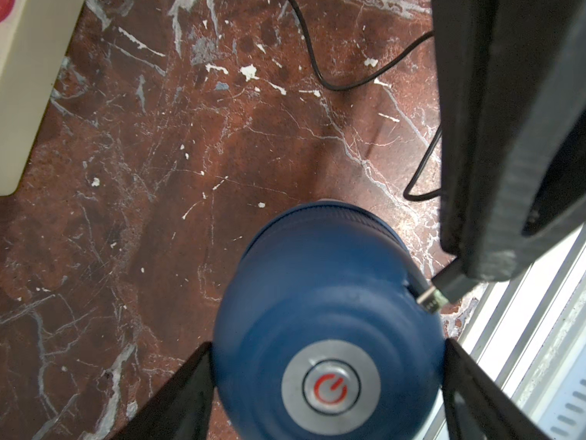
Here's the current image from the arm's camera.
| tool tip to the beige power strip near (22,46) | 22 cm |
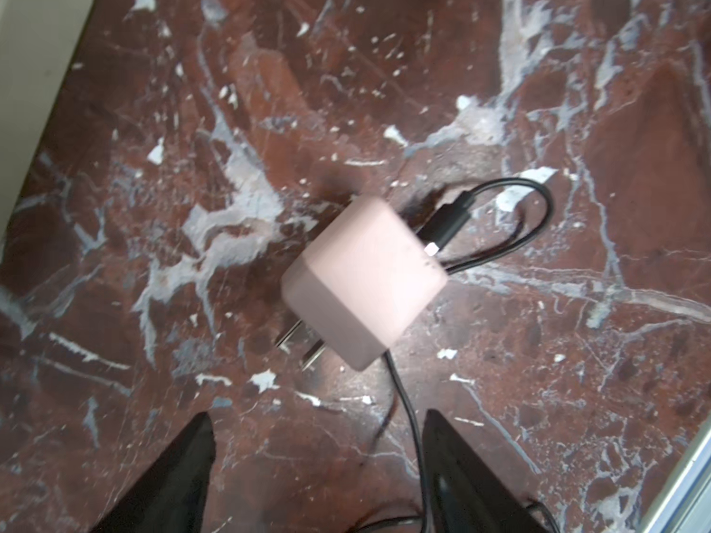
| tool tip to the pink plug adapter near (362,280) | 4 cm |
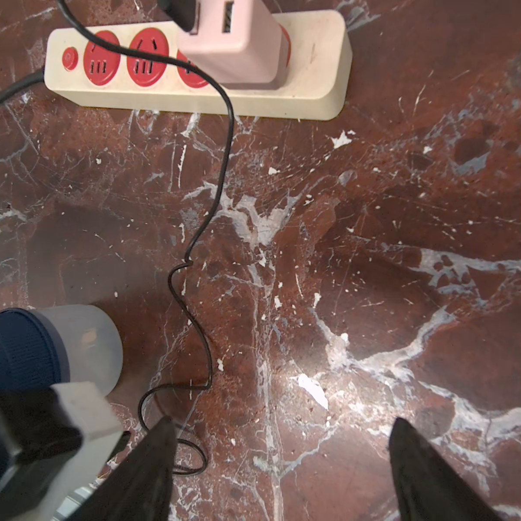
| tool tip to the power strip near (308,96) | 16 cm |
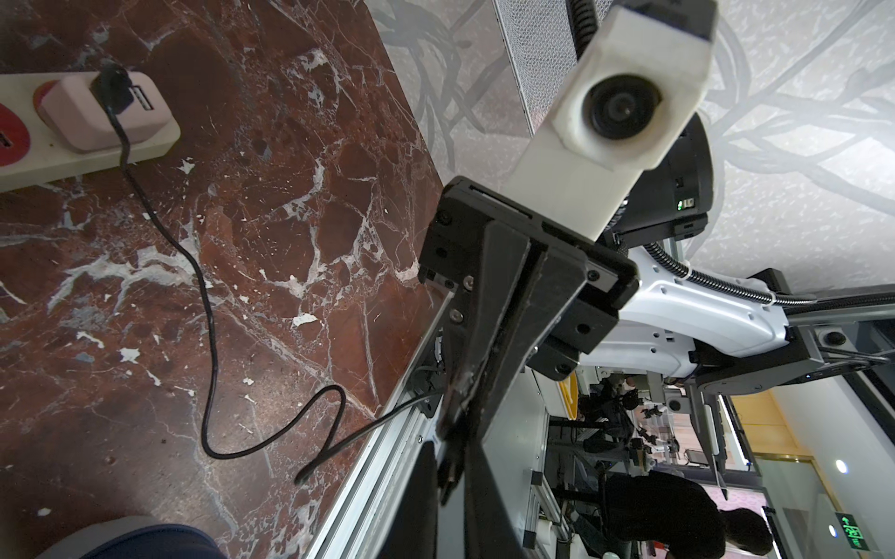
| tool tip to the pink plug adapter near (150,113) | 24 cm |
